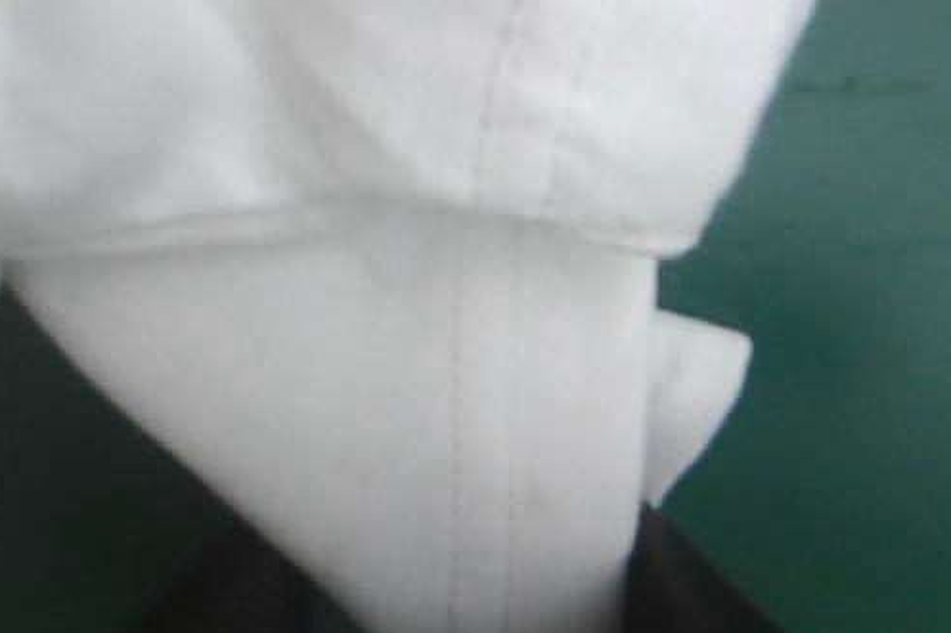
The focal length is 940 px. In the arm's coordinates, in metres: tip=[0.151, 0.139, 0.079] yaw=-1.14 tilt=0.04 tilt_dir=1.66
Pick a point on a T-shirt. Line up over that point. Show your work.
T-shirt: pixel (448, 446)
Where the gripper would land: (455, 571)
Offset right in the image ≈ 0.000 m
Offset up in the image ≈ 0.026 m
Image right, in the arm's axes = (cos(yaw), sin(yaw)) = (cos(-1.14), sin(-1.14)) = (0.418, -0.909)
Image up, in the arm's axes = (-sin(yaw), cos(yaw)) = (0.909, 0.418)
Move = offset right × image right + offset up × image up = 0.000 × (0.418, -0.909) + 0.026 × (0.909, 0.418) = (0.024, 0.011) m
Target = tip + move = (0.151, 0.139) + (0.024, 0.011) = (0.175, 0.150) m
Length of the move = √(0.024² + 0.011²) = 0.026 m
Lined up before moving (within 0.02 m)? 0.026 ≥ 0.02, so no
